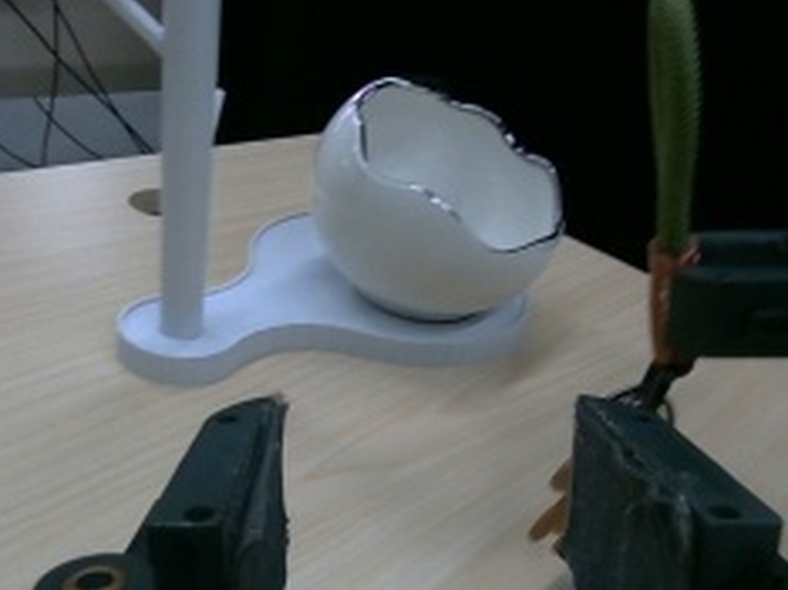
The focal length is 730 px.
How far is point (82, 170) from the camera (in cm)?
51.8
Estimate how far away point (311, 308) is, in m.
0.383
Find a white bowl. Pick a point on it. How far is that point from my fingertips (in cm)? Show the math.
Where the fingertips would meet: at (432, 450), depth: about 11.4 cm
White bowl: at (436, 207), depth: about 33.1 cm
Forward = object depth - fingertip depth = 33.1 - 11.4 = 21.7 cm
Right of the fingertips: about 2.0 cm
Down from the fingertips: about -9.5 cm
Straight-line distance = sqrt(forward^2 + right^2 + down^2) = sqrt(21.7^2 + 2.0^2 + (-9.5)^2) = 23.8 cm
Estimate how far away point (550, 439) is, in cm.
35.3
